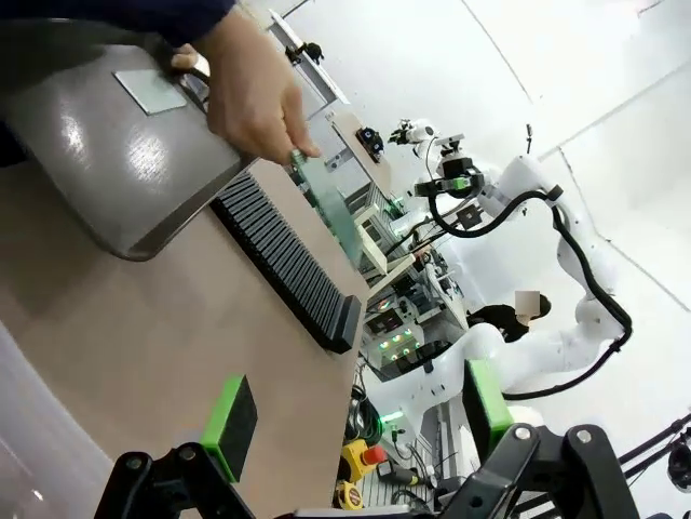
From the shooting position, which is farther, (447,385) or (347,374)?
(447,385)

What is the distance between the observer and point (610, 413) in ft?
7.81

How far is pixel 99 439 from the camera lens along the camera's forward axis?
273mm

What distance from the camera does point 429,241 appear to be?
2.49 metres

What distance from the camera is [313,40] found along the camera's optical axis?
3704mm

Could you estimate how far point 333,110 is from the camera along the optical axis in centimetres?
369.9

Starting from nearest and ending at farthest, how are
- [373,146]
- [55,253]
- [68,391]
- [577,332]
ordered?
[68,391], [55,253], [577,332], [373,146]

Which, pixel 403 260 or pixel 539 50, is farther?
pixel 539 50

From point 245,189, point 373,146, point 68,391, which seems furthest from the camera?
point 373,146

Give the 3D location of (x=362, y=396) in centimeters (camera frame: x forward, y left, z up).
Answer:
(94.8, -4.3, -32.9)

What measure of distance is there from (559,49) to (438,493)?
4.40 meters

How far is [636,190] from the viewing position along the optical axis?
155.35 inches

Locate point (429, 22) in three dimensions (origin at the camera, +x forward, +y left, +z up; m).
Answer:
(3.485, -0.880, 2.540)

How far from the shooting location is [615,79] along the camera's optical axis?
3413 millimetres

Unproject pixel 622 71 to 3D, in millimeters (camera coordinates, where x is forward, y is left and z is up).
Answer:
(3356, -3254, 2267)

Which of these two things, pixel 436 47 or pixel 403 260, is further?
pixel 436 47

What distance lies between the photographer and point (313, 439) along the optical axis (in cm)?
53.8

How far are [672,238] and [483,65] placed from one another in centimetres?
281.6

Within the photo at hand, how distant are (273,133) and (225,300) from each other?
276 mm

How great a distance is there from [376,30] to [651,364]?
13.425ft

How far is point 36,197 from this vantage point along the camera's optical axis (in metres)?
0.33

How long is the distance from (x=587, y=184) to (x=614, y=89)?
4.061ft

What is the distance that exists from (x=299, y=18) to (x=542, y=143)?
3.02m
